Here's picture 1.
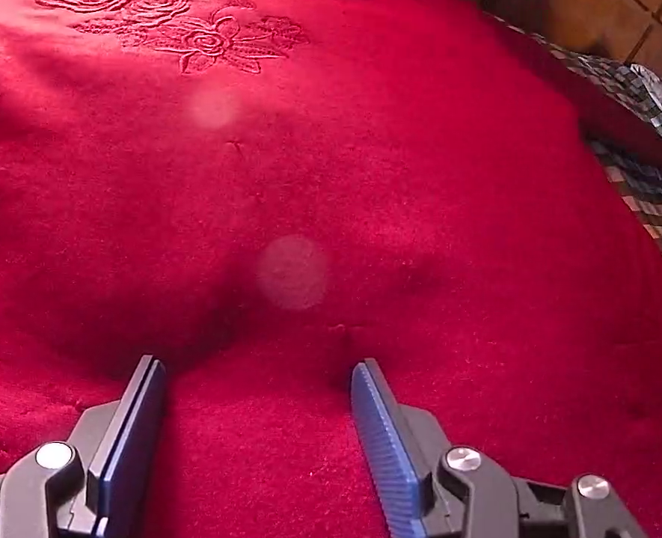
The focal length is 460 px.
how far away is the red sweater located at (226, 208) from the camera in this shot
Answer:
approx. 139 mm
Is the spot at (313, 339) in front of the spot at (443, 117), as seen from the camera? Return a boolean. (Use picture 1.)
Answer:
true
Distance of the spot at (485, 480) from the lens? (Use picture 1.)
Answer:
approx. 75 mm
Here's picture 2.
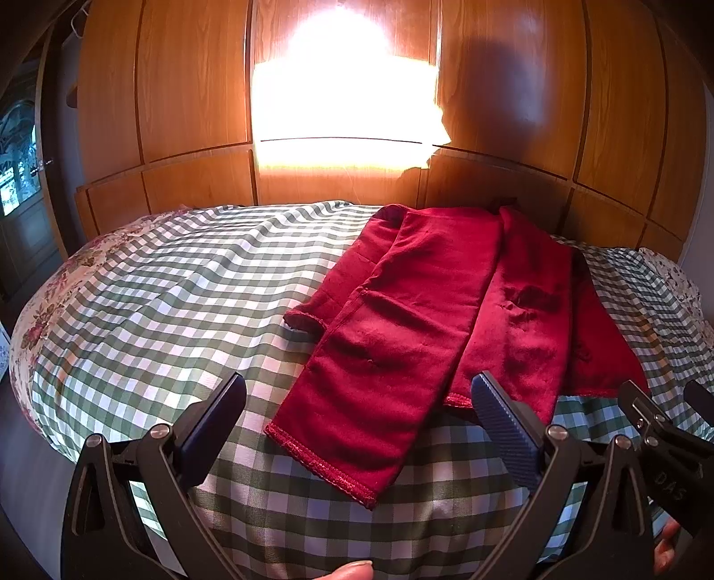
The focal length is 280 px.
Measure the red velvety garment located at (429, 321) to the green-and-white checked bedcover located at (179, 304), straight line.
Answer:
approx. 298 mm
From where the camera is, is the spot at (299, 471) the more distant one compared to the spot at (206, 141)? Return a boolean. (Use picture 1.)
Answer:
false
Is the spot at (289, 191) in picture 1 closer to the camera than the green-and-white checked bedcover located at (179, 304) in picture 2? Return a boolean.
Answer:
true
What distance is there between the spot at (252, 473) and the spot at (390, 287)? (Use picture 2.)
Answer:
approx. 218 mm
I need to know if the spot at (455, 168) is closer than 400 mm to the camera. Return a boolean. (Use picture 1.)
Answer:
true
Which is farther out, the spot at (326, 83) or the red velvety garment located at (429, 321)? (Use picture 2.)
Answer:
the spot at (326, 83)
